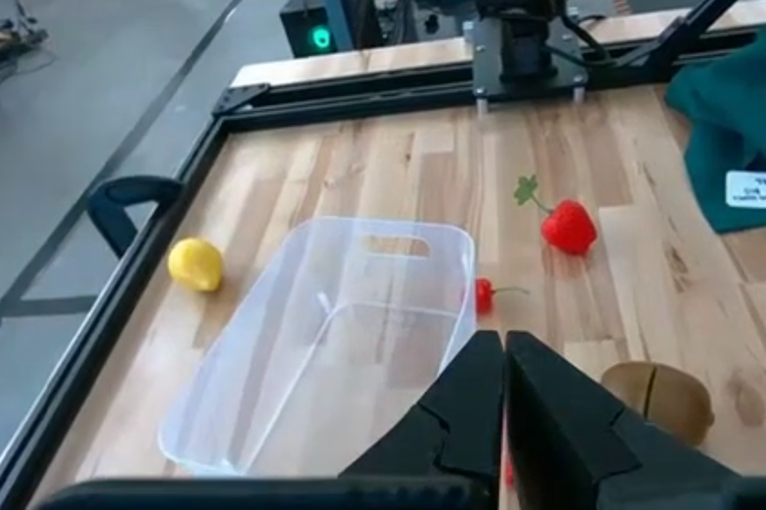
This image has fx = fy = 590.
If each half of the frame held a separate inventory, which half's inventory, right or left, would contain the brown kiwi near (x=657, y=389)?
Right.
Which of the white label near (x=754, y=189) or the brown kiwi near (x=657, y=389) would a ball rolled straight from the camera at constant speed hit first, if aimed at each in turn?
The brown kiwi.
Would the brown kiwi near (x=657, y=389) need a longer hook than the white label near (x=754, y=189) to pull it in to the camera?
No.
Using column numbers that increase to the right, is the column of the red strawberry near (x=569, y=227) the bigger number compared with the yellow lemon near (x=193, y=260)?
Yes.
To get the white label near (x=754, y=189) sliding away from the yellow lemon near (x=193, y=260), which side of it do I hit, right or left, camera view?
Left.
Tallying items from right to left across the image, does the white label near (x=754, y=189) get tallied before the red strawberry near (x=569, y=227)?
Yes.
